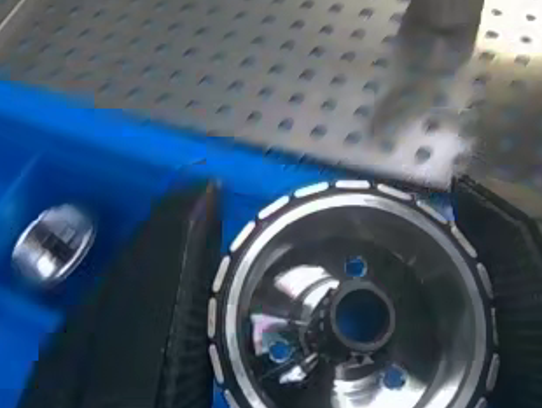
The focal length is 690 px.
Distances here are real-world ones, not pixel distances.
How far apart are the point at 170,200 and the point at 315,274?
0.02 metres

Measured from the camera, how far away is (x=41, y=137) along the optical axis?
0.25 m

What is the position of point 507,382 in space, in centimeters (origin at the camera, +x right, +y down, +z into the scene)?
(3.0, 2.2, 8.8)

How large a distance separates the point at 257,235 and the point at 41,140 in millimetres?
181

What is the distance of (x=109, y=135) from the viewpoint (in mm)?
233

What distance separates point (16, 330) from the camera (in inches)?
9.08

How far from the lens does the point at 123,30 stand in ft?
1.12

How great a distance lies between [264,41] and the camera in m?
0.32

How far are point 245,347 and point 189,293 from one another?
0.040 feet

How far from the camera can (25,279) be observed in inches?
9.35

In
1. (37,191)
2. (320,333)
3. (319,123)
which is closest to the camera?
(320,333)

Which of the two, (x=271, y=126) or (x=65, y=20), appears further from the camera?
(x=65, y=20)

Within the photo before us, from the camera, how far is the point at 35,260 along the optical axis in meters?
0.24

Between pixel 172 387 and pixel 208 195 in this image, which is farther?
pixel 208 195

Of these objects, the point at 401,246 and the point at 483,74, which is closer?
the point at 401,246

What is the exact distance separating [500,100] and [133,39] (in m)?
0.18

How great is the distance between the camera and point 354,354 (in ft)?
0.29

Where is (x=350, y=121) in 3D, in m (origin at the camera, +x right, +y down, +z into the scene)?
(0.034, -0.035, 0.291)

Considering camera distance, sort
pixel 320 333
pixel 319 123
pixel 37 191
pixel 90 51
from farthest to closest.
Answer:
pixel 90 51
pixel 319 123
pixel 37 191
pixel 320 333

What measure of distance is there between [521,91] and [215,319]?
0.24 metres

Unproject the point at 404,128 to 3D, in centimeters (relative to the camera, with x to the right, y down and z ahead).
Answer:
(5.5, -3.1, 28.5)

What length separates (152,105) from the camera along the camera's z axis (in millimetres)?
312

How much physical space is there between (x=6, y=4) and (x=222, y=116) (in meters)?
0.15
